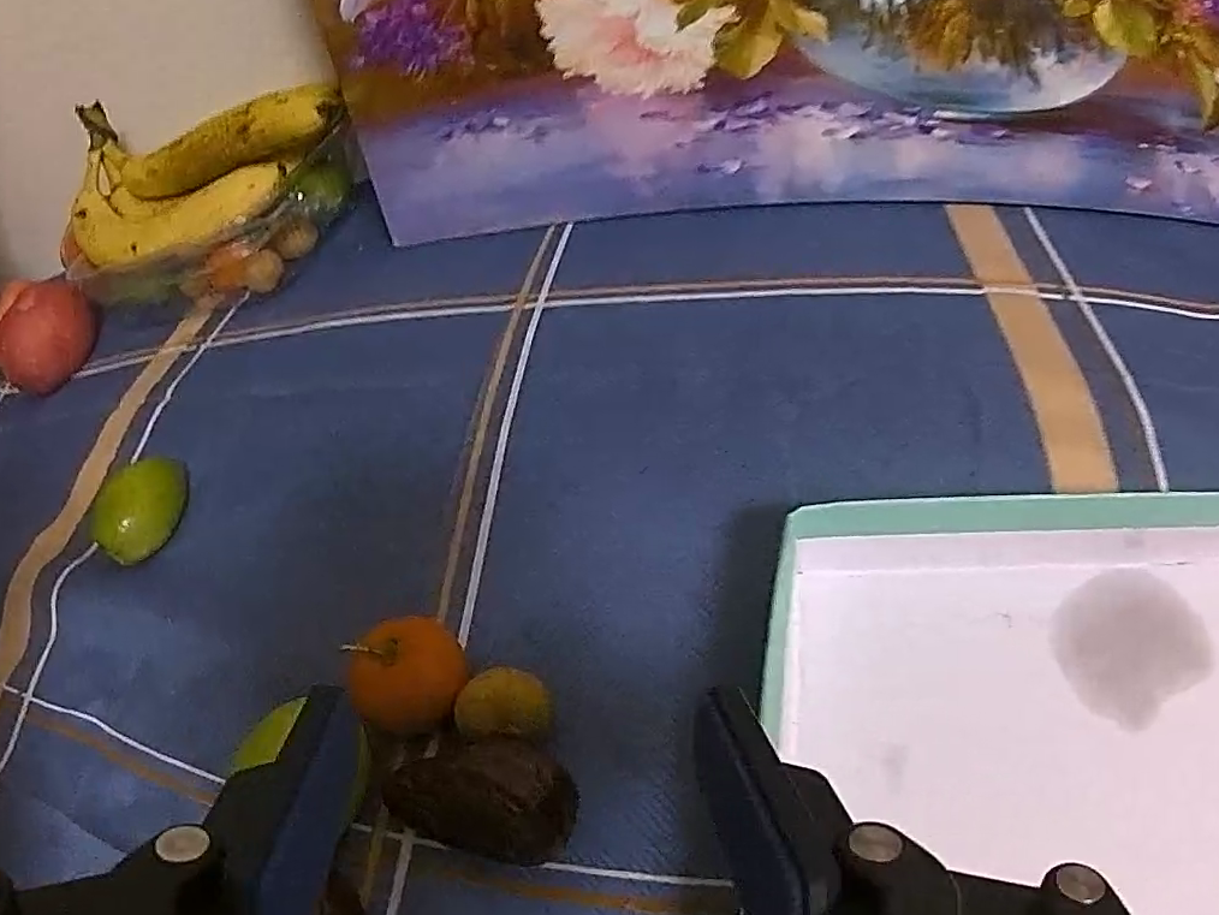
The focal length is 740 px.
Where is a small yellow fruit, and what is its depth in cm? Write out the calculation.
Location: (506, 703)
Opposite edges: (456, 701), (550, 703)
Size in the image = √((550 − 456)² + (703 − 701)²) = 94 px
Physical size ≈ 2.5 cm
Distance = focal length × physical size / size in the image = 740 × 2.5 / 94 = 19.7 cm
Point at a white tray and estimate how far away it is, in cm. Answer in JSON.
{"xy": [1034, 703], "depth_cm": 16.1}
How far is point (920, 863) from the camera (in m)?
0.07
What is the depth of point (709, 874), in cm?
16.7
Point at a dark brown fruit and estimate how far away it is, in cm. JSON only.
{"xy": [499, 801], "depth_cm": 16.9}
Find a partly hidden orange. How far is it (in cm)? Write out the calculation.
Location: (405, 665)
Opposite edges: (348, 675), (469, 675)
Size in the image = 469 − 348 = 121 px
Physical size ≈ 3.5 cm
Distance = focal length × physical size / size in the image = 740 × 3.5 / 121 = 21.4 cm
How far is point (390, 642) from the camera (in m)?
0.20
